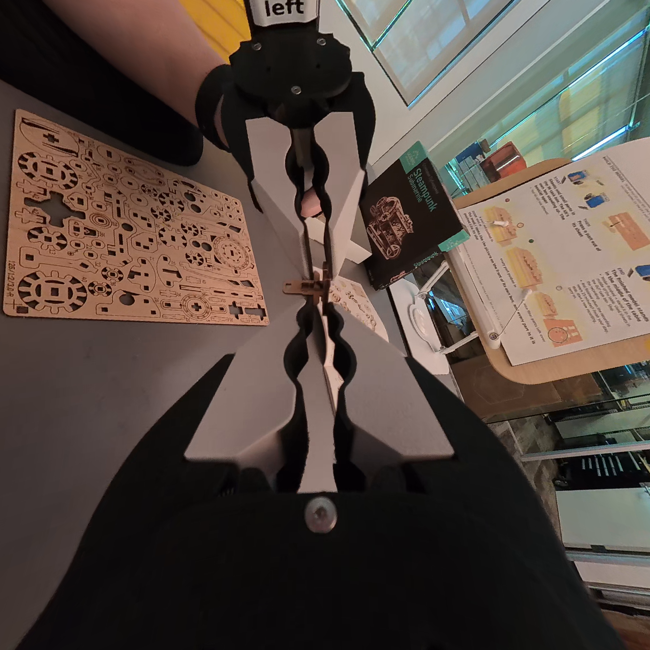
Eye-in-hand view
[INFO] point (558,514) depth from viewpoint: 329 cm
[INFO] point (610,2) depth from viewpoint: 219 cm
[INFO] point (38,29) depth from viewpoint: 21 cm
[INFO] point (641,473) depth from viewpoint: 342 cm
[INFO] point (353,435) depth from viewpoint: 7 cm
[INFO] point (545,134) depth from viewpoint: 358 cm
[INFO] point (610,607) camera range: 154 cm
